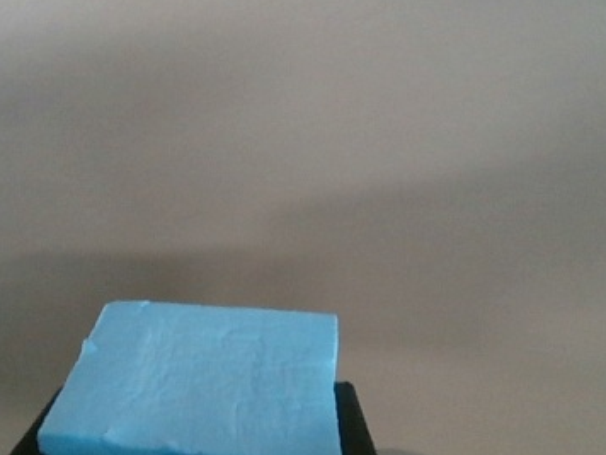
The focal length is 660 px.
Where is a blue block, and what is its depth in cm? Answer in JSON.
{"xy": [188, 435], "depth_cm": 12.6}
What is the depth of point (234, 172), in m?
0.25
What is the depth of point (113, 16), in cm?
23.2
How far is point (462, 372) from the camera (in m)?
0.27
